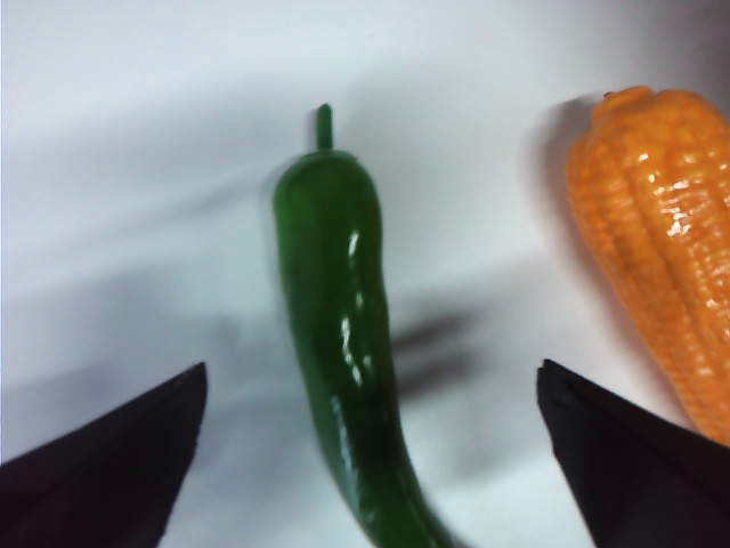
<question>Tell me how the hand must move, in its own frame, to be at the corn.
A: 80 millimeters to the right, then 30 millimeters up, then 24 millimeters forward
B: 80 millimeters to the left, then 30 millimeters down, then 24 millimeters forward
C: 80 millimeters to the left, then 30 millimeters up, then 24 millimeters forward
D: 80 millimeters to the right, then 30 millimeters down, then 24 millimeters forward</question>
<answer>A: 80 millimeters to the right, then 30 millimeters up, then 24 millimeters forward</answer>
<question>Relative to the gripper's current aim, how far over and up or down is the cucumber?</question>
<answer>8 millimeters to the left, then 7 millimeters up</answer>
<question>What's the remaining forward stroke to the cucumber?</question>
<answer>14 millimeters</answer>
